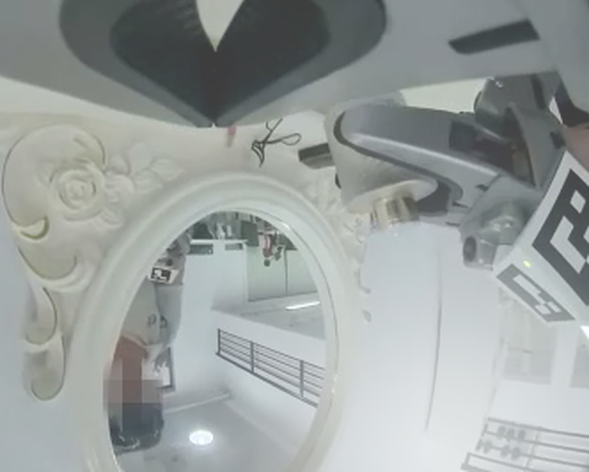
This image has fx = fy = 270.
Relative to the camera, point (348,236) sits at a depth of 22 in.
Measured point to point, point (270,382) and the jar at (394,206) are 16 in apart.
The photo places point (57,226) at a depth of 8 in.
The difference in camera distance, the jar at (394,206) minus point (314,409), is -13 in.
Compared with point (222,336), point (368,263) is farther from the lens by 12 in.
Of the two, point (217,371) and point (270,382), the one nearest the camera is point (217,371).
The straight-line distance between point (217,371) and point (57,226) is 12 in.
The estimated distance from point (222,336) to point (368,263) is 17 in.
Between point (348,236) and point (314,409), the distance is 15 in.
